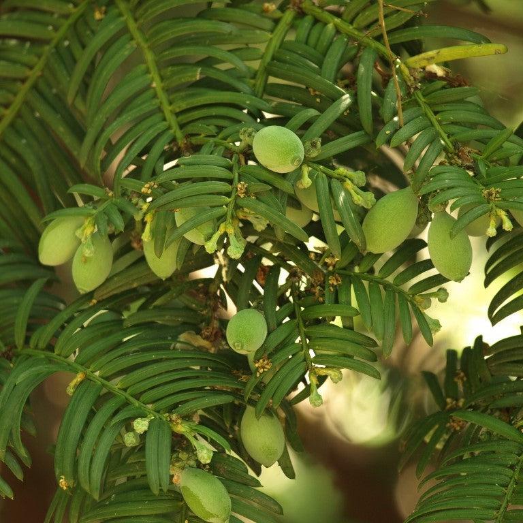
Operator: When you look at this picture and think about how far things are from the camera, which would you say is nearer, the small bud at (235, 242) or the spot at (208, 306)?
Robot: The small bud at (235, 242)
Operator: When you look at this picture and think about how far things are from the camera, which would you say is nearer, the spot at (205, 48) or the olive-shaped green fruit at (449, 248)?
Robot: The olive-shaped green fruit at (449, 248)
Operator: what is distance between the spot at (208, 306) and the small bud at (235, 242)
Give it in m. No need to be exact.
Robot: 0.07 meters
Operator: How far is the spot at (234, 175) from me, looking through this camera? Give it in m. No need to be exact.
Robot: 0.35 meters
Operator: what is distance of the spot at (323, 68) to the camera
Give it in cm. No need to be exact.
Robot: 39 centimeters
